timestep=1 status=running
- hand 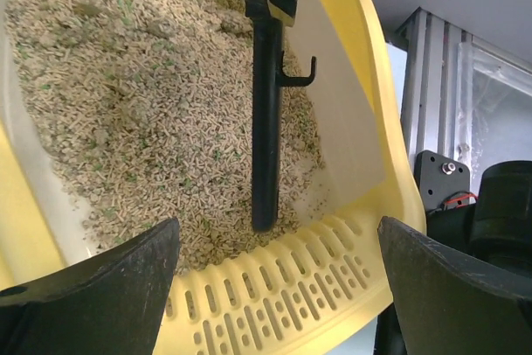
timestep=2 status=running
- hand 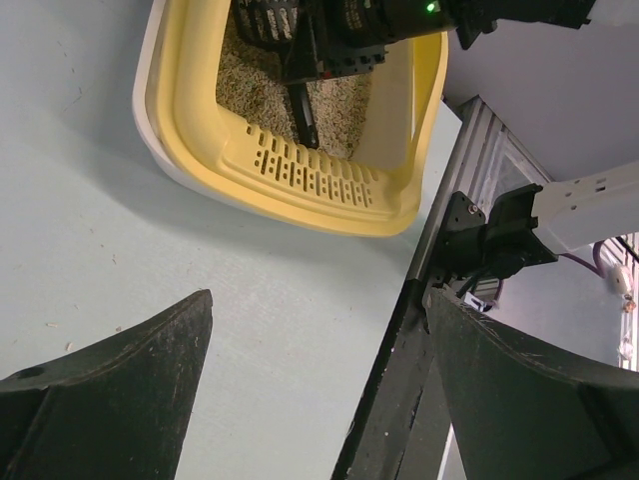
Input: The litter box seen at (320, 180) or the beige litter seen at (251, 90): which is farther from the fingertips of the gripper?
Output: The beige litter.
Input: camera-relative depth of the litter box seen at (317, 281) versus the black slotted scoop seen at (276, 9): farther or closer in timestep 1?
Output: Farther.
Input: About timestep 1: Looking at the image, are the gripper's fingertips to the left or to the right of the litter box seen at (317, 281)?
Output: Left.
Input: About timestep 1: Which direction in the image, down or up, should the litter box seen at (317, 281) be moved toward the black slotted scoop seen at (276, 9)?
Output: Up.
